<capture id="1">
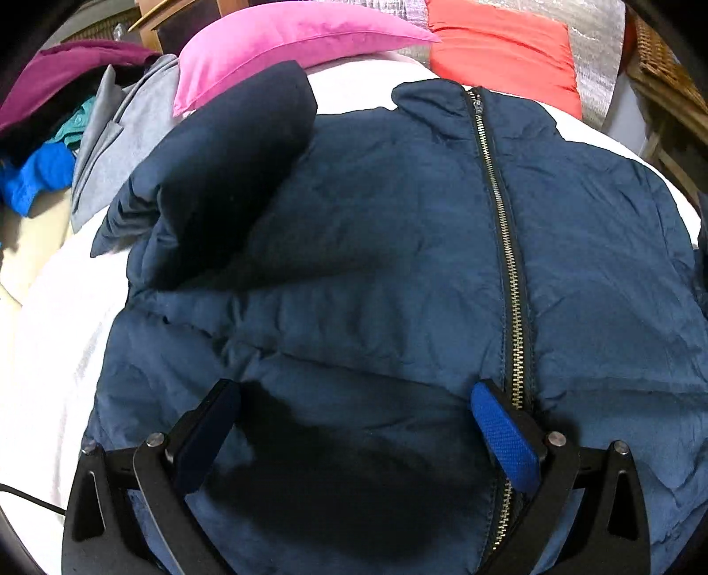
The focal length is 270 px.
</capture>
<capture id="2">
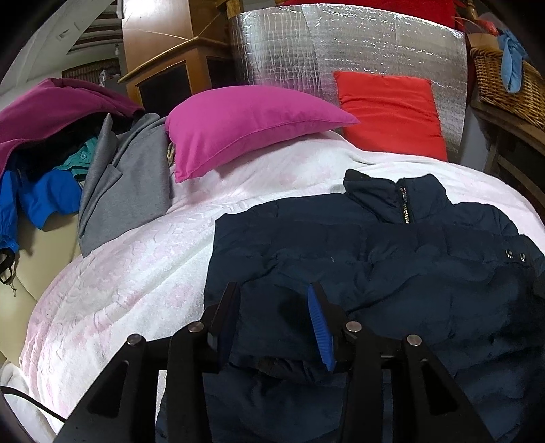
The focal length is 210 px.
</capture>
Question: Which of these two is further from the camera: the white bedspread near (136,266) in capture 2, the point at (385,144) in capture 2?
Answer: The point at (385,144) in capture 2

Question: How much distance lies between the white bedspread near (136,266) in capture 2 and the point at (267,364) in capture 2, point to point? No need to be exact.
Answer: 265 millimeters

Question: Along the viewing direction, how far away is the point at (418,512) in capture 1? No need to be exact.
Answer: 76 millimeters

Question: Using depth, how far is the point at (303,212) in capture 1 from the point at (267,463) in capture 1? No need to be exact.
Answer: 137 millimeters

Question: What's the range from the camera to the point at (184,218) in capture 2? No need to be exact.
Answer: 375 millimeters

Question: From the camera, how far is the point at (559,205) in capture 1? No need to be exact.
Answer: 136 millimeters

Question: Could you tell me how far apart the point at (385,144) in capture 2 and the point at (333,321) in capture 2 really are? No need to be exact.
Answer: 629 millimeters

